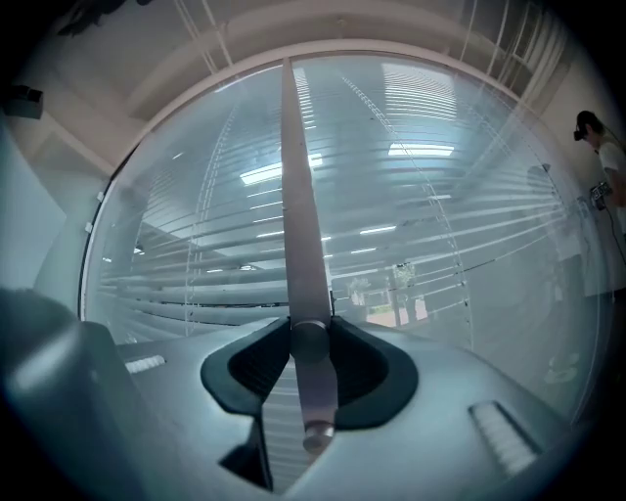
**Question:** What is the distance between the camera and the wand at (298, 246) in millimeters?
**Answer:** 116 mm.

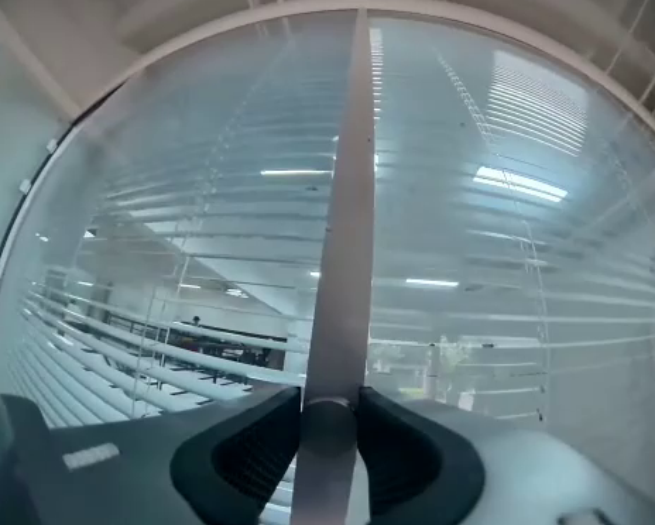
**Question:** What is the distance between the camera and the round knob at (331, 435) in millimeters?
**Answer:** 92 mm.

